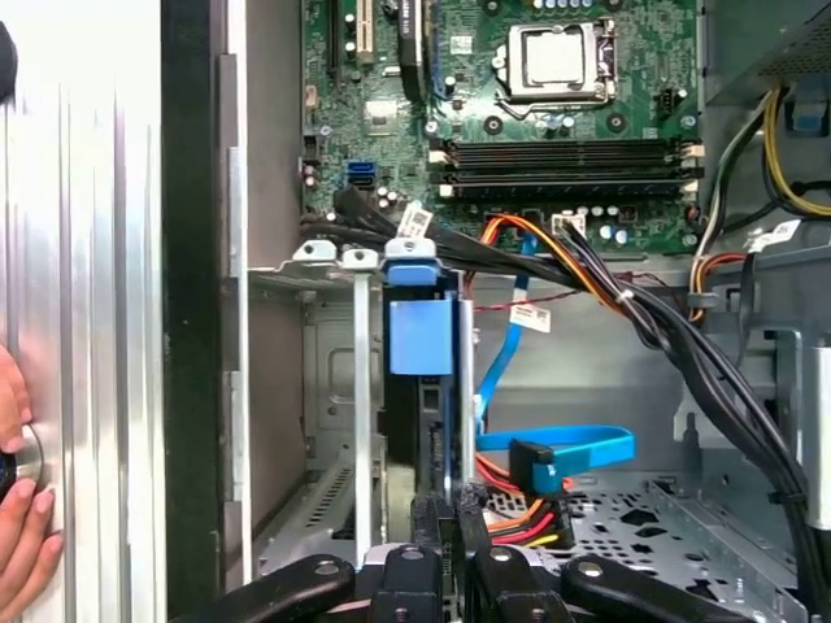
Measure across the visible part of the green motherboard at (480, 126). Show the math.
Physical span ≈ 24.0 cm
Edges: (307, 126), (697, 126)
Span in pixels = 697 − 307 = 390 px
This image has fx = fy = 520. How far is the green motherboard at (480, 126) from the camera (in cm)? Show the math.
Depth = focal length × physical span / span in pixels = 520 × 24.0 / 390 = 32.0 cm
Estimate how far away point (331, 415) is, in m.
0.338
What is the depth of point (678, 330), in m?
0.242
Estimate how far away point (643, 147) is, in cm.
30.6
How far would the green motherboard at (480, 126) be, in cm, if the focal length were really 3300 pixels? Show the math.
Depth = focal length × physical span / span in pixels = 3300 × 24.0 / 390 = 203.1 cm
